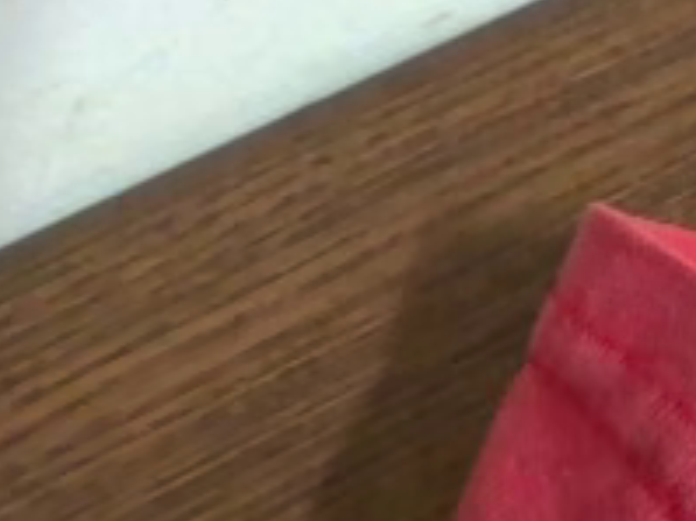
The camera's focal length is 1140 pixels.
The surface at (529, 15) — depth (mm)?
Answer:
about 132 mm
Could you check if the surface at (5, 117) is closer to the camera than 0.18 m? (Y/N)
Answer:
Y
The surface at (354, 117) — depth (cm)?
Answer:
about 13.1 cm
